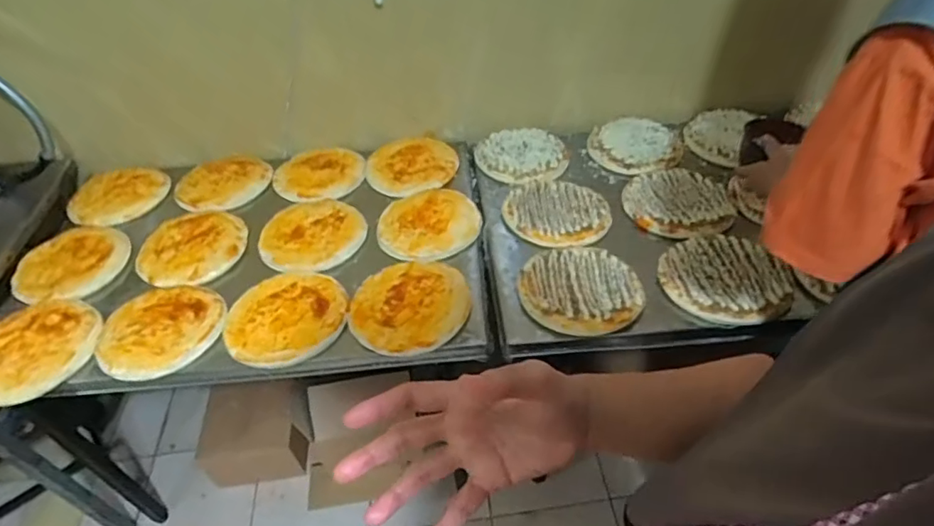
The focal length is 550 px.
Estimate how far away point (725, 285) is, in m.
0.92
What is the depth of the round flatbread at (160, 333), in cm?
93.2
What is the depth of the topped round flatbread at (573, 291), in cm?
91.4
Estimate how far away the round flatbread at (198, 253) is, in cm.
108.1
